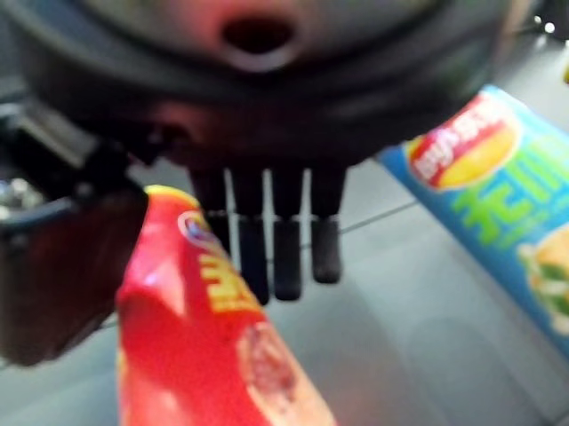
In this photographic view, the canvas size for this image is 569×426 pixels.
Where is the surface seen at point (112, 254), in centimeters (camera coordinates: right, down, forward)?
(-4.4, 0.8, 6.9)

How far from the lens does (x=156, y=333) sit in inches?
2.78

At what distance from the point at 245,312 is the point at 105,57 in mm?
67

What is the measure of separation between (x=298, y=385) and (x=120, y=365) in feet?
0.159

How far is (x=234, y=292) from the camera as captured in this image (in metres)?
0.082

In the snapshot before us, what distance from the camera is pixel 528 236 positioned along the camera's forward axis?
11.3 centimetres

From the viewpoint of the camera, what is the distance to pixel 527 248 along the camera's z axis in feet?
0.373

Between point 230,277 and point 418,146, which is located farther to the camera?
point 418,146

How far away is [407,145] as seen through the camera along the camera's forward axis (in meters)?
0.155

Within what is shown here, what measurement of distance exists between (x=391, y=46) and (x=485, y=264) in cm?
13.1

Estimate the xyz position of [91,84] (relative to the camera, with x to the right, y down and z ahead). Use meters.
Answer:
(-0.034, -0.024, 0.047)

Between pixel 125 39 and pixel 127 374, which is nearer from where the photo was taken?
pixel 125 39

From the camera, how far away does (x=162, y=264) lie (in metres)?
0.083

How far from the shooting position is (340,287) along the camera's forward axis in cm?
23.1

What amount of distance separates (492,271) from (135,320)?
15.6cm

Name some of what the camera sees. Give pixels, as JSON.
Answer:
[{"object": "red can", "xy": [214, 346]}, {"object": "blue can", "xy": [498, 214]}, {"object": "grey shelf", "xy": [401, 337]}]

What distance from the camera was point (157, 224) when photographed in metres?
0.093

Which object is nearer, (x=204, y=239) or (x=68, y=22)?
(x=68, y=22)
